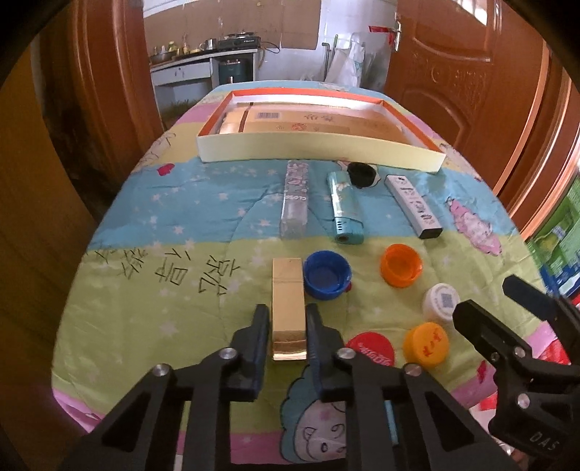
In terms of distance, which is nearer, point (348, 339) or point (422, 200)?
point (348, 339)

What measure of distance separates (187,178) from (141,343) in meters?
0.161

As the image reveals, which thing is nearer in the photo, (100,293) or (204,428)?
(204,428)

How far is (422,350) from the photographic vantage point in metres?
0.102

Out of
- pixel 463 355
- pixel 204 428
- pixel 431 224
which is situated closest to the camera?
pixel 204 428

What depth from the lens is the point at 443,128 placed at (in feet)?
1.845

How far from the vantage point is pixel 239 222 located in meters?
0.168

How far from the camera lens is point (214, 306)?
0.419 ft

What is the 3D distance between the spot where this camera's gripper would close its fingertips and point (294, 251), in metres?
0.044

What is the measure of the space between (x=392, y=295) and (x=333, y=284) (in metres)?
0.042

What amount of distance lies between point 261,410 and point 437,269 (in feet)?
0.523

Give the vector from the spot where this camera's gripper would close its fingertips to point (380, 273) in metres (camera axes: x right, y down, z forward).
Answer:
(0.065, -0.020, 0.015)

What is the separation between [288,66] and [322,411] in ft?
7.394

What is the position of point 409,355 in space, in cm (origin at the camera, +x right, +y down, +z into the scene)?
(7.1, 6.0, 10.7)

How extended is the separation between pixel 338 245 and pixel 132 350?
159 millimetres

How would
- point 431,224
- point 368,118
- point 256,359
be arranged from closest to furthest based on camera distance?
1. point 256,359
2. point 431,224
3. point 368,118

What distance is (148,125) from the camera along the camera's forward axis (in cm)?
24.2

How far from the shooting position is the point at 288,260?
0.427 feet

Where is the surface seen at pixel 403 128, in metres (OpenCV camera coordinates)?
(0.193, -0.209, 0.293)

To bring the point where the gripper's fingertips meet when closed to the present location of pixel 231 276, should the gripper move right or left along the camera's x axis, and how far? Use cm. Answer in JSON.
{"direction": "left", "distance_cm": 3.6}

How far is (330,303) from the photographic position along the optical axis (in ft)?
0.438

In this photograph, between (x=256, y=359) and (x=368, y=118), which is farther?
(x=368, y=118)

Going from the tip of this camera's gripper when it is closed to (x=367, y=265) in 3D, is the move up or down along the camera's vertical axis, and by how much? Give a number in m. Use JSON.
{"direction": "up", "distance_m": 0.026}

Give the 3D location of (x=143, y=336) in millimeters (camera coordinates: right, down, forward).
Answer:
(-90, 52, 111)

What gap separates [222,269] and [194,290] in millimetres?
24

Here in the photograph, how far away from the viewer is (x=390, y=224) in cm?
17.4

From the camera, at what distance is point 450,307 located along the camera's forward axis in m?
0.117
